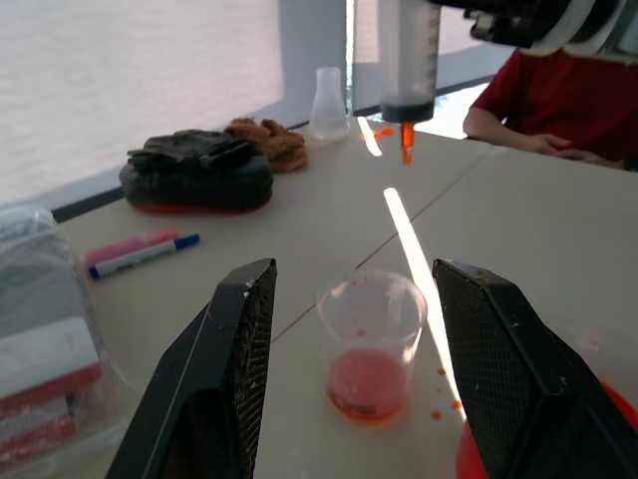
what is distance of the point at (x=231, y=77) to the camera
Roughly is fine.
About 93 cm
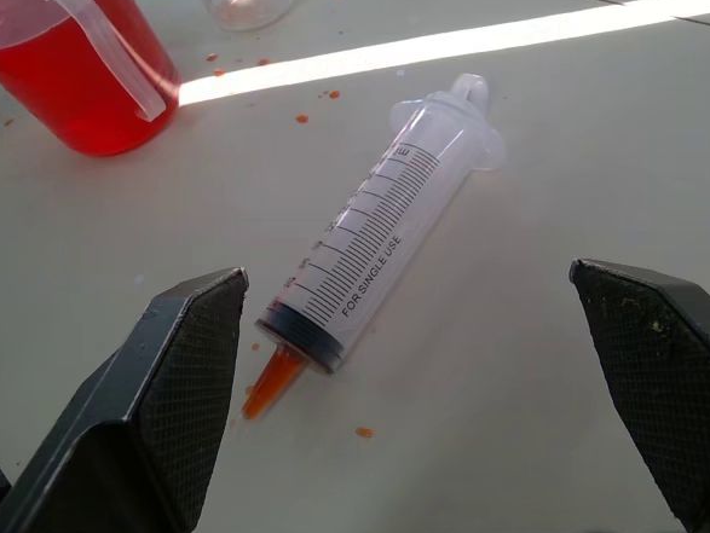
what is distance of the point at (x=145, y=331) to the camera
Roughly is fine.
About 7 cm
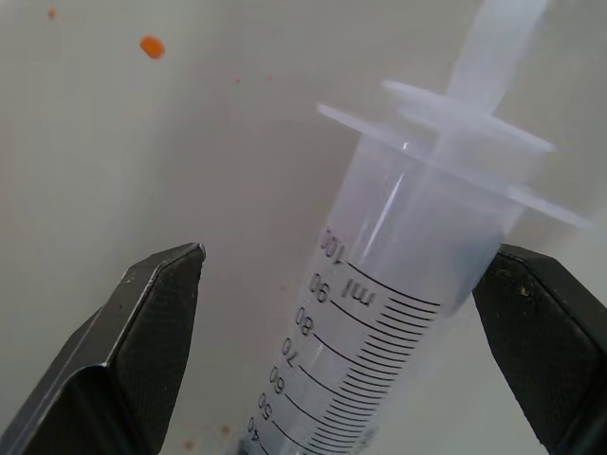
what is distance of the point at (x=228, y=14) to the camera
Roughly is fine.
About 11 cm
